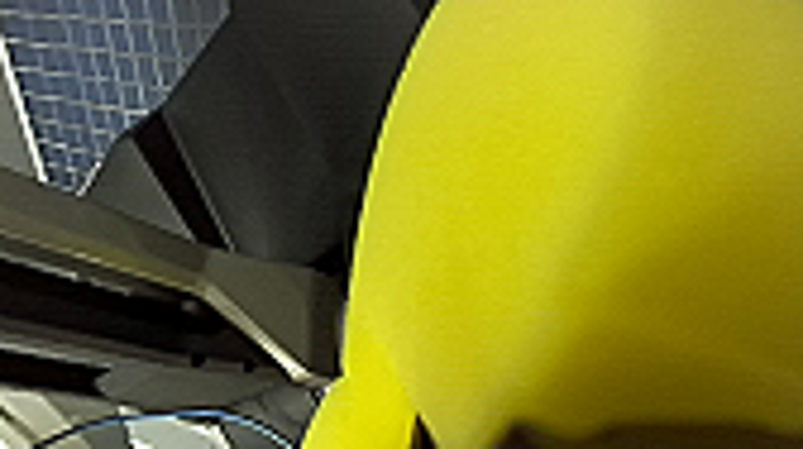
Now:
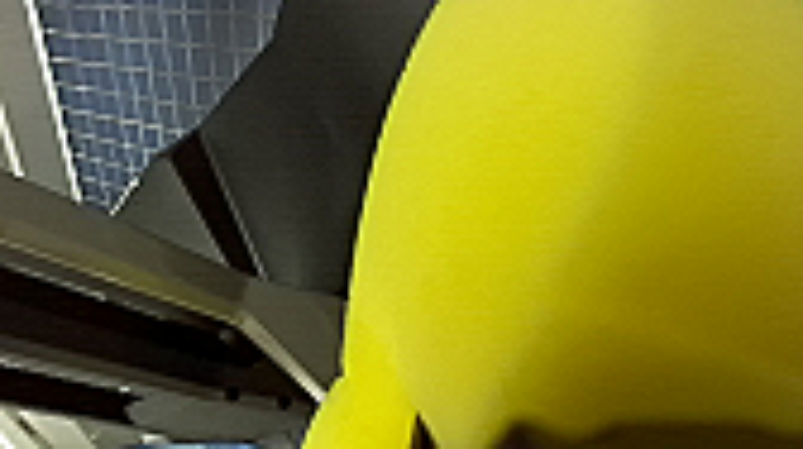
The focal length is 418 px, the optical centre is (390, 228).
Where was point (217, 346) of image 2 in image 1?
[180, 315]
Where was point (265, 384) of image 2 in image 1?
[230, 349]
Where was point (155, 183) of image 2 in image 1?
[120, 164]
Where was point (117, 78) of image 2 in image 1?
[78, 60]
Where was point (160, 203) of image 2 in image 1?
[126, 183]
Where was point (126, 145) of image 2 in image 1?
[93, 131]
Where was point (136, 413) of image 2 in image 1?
[105, 384]
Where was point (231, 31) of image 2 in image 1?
[194, 9]
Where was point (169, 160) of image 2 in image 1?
[133, 141]
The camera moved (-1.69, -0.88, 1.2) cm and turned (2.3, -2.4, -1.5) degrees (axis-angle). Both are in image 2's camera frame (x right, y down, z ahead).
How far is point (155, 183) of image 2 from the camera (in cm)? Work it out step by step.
Same point in image 1: (120, 164)
Lens distortion: small
Corrected for the turn = (120, 164) rotated by (-2.3, 2.4, 1.5) degrees = (147, 176)
Disparity in x = 147 - 155 = -8 px, too small to triangulate
Estimated depth: about 46.7 cm
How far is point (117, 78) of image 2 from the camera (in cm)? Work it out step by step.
Same point in image 1: (78, 60)
Lens distortion: small
Corrected for the turn = (78, 60) rotated by (-2.3, 2.4, 1.5) degrees = (113, 76)
Disparity in x = 113 - 117 = -4 px, too small to triangulate
Estimated depth: about 83.7 cm
